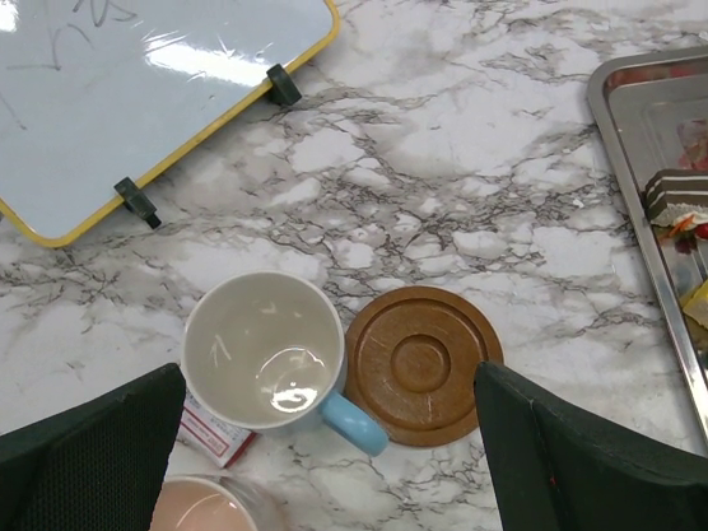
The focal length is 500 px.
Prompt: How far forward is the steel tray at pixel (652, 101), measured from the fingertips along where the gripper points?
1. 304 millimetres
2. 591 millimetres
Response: 1.

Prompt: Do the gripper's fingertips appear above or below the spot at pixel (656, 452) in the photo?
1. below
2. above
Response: 2.

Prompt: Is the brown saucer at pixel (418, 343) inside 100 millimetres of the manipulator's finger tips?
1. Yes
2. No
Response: 2.

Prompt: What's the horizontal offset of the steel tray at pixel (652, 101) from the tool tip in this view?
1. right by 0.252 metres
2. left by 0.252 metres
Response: 1.

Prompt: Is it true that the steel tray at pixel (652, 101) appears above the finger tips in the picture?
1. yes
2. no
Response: 1.

